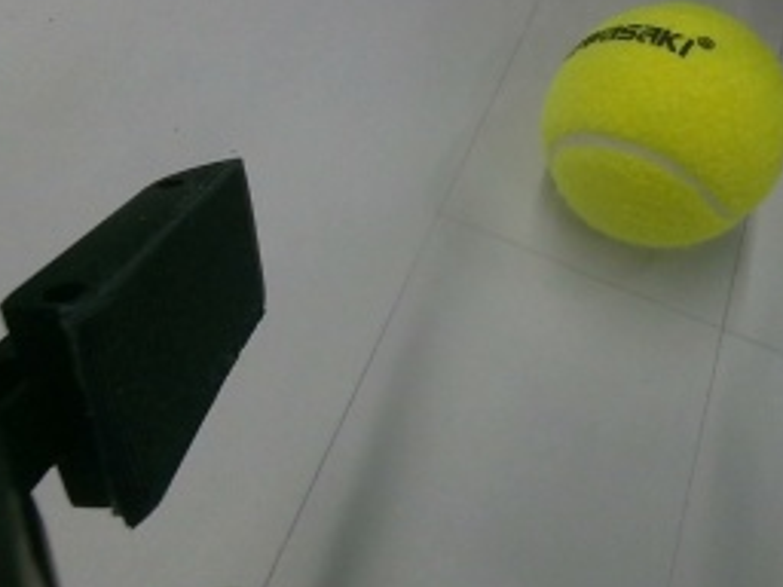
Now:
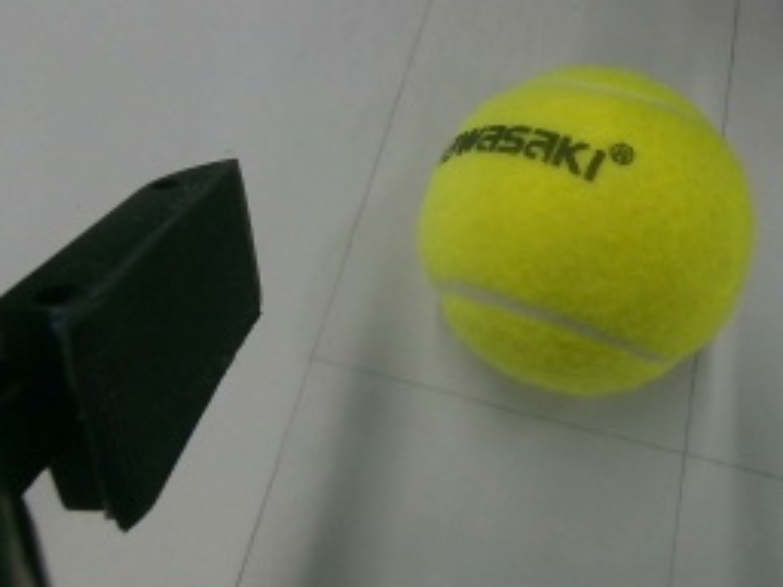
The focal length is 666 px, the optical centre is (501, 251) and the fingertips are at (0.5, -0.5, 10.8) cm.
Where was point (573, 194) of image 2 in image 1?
[669, 64]
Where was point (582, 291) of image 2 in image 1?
[670, 131]
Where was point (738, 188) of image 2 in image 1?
out of view
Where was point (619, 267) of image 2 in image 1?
[698, 116]
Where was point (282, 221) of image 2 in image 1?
[424, 115]
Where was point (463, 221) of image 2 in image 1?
[586, 85]
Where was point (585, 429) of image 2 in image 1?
[645, 297]
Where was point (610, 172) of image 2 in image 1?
[696, 53]
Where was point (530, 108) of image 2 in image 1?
[641, 16]
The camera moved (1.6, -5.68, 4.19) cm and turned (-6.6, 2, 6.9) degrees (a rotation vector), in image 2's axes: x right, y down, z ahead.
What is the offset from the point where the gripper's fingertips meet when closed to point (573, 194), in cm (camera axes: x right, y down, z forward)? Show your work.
In image 1: (669, 64)
Lens distortion: small
With the camera's turn undone = (669, 64) rotated by (6.6, -2, -6.9) degrees = (622, -38)
Shift in y = -38 − 194 = -232 px
Pixels from centre = -38 − 251 = -289 px
Depth = (focal length × move down − pixels from centre × move ahead) / shift = (666 × (-5.68) − (-289) × 4.19) / (-232) = (-3782.88 − (-1210.91)) / (-232) = -2571.97 / (-232) = 11.1 cm
Right of the camera = (x − centre x) × depth / focal length = (573 − 501) × 11.1 / 666 = 1.2 cm
Down from the camera = (y − centre y) × depth / focal length = (194 − 251) × 11.1 / 666 = -0.9 cm
Offset = (right, down, depth) − fingertips = (1.2, -0.9, 11.1) − (0.5, -0.5, 10.8) = (0.7, -0.4, 0.3) cm
Between the fingers? yes
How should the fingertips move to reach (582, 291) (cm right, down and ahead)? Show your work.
In image 1: (670, 131)
Lens distortion: small
With the camera's turn undone = (670, 131) rotated by (6.6, -2, -6.9) degrees = (630, 32)
Shift in y = 32 − 291 = -259 px
Pixels from centre = 32 − 251 = -219 px
Depth = (focal length × move down − pixels from centre × move ahead) / shift = (666 × (-5.68) − (-219) × 4.19) / (-259) = (-3782.88 − (-917.61)) / (-259) = -2865.27 / (-259) = 11.1 cm
Right of the camera = (x − centre x) × depth / focal length = (582 − 501) × 11.1 / 666 = 1.4 cm
Down from the camera = (y − centre y) × depth / focal length = (291 − 251) × 11.1 / 666 = 0.7 cm
Offset = (right, down, depth) − fingertips = (1.4, 0.7, 11.1) − (0.5, -0.5, 10.8) = (0.9, 1.2, 0.3) cm
Between the fingers? maybe
